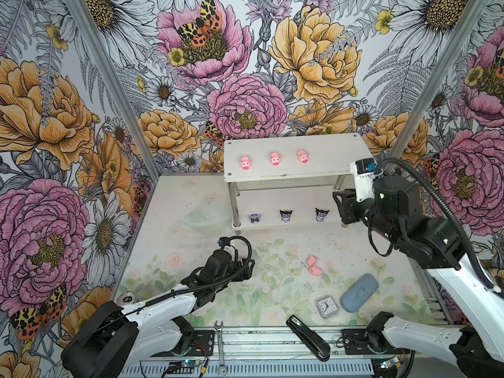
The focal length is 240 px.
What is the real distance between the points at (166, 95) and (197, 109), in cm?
12.7
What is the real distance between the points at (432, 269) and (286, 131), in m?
0.802
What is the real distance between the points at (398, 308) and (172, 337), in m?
0.741
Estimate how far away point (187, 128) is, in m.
1.062
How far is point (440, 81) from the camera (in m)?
0.889
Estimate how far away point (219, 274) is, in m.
0.679
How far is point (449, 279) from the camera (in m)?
0.385
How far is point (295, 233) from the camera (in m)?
1.015
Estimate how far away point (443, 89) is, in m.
0.882
